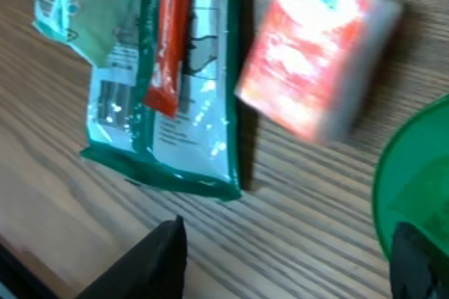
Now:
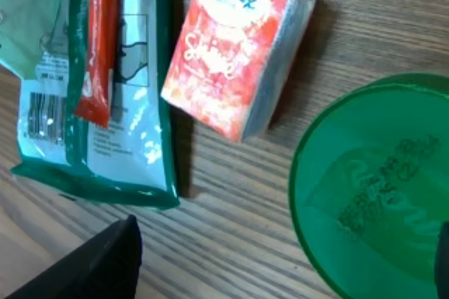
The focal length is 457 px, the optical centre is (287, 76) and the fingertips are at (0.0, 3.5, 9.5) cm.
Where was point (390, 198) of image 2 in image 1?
out of view
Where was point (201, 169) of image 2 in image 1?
[263, 163]
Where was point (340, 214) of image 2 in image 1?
[426, 221]
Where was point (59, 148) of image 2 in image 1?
[126, 134]
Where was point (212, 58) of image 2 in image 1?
[292, 59]
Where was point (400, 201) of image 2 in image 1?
out of view
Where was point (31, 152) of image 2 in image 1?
[99, 137]
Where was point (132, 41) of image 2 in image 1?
[202, 34]
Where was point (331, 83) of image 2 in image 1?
[405, 85]
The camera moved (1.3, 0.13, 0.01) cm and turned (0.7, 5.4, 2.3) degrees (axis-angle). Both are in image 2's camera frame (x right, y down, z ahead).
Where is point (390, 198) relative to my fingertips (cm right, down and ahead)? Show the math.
Same point in image 1: out of view, so can't triangulate
Depth ≈ 11.9 cm
Right of the camera = (x - centre x) · depth / focal length = (390 - 287) · 11.9 / 457 = 2.7 cm
Down from the camera = (y - centre y) · depth / focal length = (198 - 76) · 11.9 / 457 = 3.2 cm
Offset = (right, down, depth) - fingertips = (2.7, 3.2, 11.9) - (0.0, 3.5, 9.5) = (2.7, -0.3, 2.4) cm
Between the fingers? no
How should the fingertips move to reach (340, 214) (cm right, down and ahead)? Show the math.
Same point in image 1: (426, 221)
Lens distortion: small
Corrected for the turn = (426, 221) rotated by (-0.7, -5.4, -2.3) degrees = (386, 219)
Parallax in x = 386 - 340 = 46 px
Pixels from centre = 386 - 287 = 99 px
Depth = (focal length · move right - pixels from centre · move ahead) / parallax = (457 · 1.3 - 99 · 0.01) / 46 = (594.1 - 0.99) / 46 = 593.11 / 46 = 12.9 cm
Right of the camera = (x - centre x) · depth / focal length = (340 - 287) · 12.9 / 457 = 1.5 cm
Down from the camera = (y - centre y) · depth / focal length = (214 - 76) · 12.9 / 457 = 3.9 cm
Offset = (right, down, depth) - fingertips = (1.5, 3.9, 12.9) - (0.0, 3.5, 9.5) = (1.5, 0.4, 3.4) cm
Between the fingers? no
